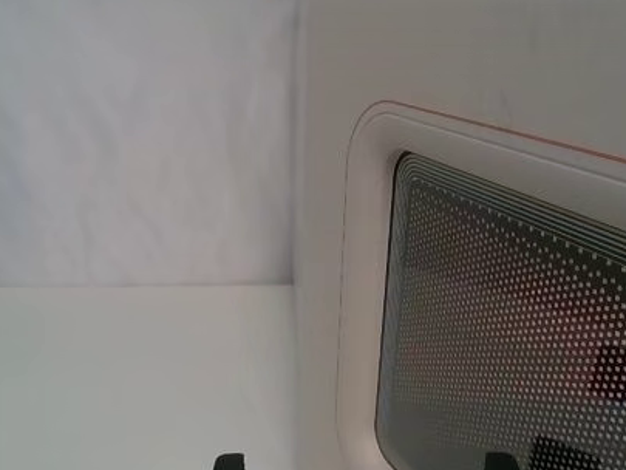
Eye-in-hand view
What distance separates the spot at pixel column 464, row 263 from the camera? 0.190 m
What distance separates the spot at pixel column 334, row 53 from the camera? 0.230 m
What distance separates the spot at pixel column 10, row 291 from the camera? 0.552 m
